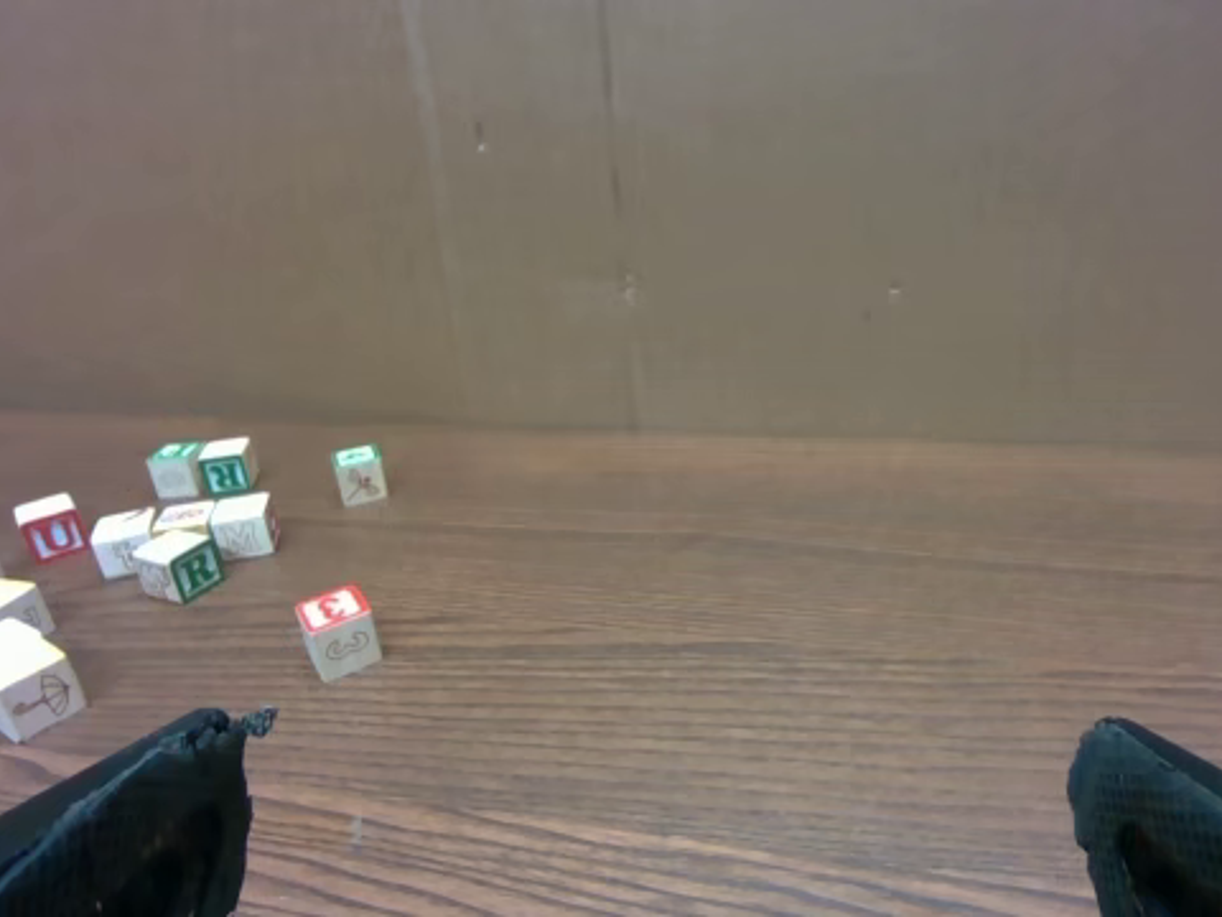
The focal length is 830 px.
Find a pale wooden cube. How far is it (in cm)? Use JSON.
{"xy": [334, 615], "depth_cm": 39.6}
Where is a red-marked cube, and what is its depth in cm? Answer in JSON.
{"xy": [44, 518], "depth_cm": 50.9}
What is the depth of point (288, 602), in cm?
46.4
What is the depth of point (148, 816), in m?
0.072
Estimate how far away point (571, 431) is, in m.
0.662
